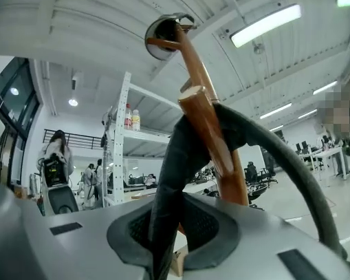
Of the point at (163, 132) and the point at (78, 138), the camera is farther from the point at (78, 138).
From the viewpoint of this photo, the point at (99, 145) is 4.8 meters away.
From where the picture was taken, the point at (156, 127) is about 1.5 meters away.
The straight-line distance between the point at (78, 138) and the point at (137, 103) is 5.7 meters.
